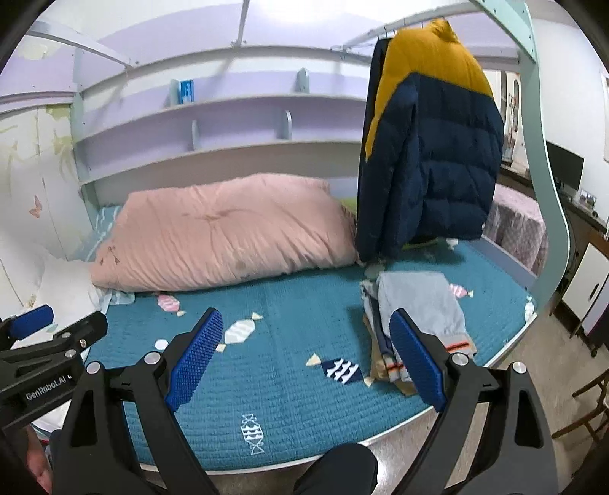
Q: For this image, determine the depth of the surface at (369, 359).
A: It's roughly 44.0 centimeters from the lens.
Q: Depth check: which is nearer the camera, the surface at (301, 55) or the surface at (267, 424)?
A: The surface at (267, 424) is closer to the camera.
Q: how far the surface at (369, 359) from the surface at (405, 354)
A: approx 39.7 centimeters
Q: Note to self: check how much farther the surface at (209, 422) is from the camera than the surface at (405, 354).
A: Something like 21.5 centimeters.
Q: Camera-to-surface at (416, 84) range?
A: The camera is 35.3 centimeters from the surface at (416, 84).
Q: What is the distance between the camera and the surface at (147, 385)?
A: The surface at (147, 385) sits about 5.8 centimeters away.
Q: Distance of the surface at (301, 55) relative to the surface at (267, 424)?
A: roughly 124.5 centimeters
